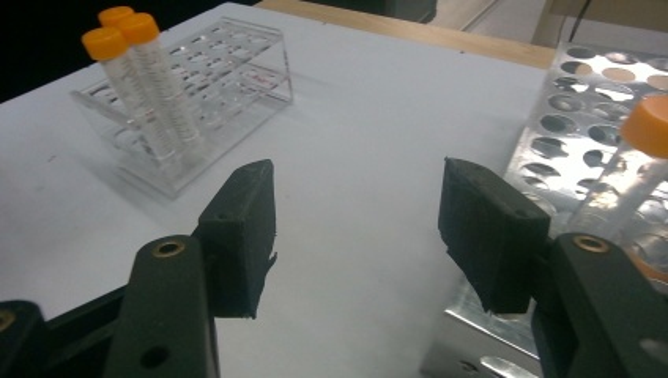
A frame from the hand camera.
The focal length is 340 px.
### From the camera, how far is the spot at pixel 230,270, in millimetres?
76 mm

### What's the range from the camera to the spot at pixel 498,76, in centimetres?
35.9 cm

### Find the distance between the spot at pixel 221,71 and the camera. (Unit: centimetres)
26.7 cm

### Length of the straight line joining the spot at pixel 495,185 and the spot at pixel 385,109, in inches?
10.2 in

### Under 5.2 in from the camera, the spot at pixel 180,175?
Nope

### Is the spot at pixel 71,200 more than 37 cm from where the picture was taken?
Nope

